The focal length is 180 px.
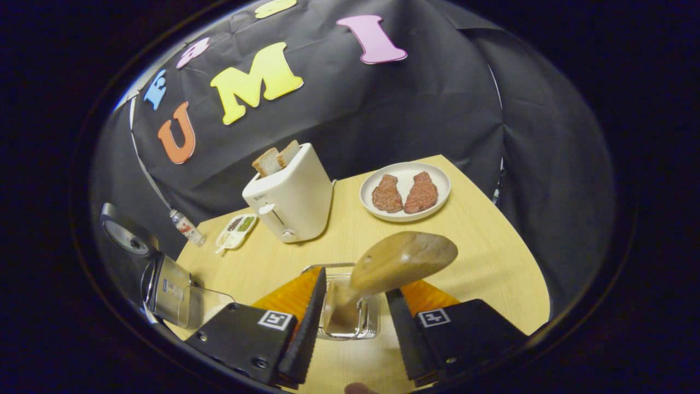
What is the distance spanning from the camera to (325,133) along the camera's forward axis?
549 mm

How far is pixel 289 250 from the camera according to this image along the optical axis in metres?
0.34

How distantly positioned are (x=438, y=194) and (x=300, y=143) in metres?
0.48

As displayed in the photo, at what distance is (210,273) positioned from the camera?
34.6 cm

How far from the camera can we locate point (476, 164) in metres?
0.60

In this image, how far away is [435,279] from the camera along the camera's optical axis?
0.652 ft

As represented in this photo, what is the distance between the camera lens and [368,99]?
484 mm

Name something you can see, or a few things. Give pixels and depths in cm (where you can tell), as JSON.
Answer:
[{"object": "cooker", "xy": [169, 289]}, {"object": "clear chopstick holder", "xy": [368, 322]}, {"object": "white toaster", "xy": [292, 200], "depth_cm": 29.3}, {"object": "plate", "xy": [441, 200], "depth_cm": 29.7}, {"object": "small bottle", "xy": [186, 227]}, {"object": "wooden spoon", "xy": [404, 260], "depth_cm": 7.3}]

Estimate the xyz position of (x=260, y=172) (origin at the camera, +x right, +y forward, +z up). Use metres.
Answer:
(-0.190, 0.330, 0.068)

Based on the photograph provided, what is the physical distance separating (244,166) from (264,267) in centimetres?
47.6

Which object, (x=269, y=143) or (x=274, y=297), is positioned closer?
(x=274, y=297)

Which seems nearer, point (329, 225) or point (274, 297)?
point (274, 297)

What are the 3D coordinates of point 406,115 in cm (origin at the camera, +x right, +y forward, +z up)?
(18.9, 51.3, 32.8)

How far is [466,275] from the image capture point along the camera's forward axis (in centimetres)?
18.2

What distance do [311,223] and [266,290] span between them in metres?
0.18

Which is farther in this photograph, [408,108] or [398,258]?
[408,108]

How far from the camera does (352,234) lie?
0.33m

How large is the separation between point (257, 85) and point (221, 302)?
2.491 feet
